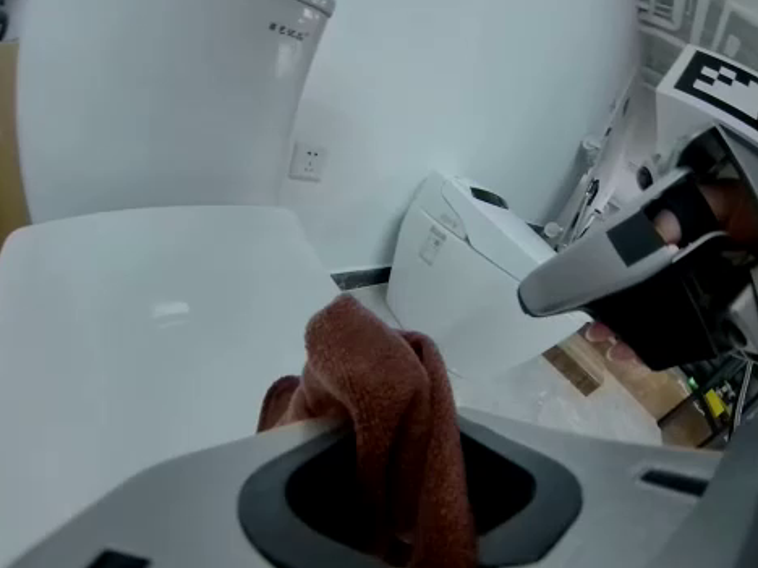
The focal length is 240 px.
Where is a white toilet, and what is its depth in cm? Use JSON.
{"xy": [464, 254], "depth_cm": 63.2}
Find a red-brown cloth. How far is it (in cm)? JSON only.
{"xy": [378, 374], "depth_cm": 7.9}
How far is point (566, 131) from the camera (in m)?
1.299
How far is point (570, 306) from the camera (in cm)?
11.0
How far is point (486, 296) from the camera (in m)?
0.627
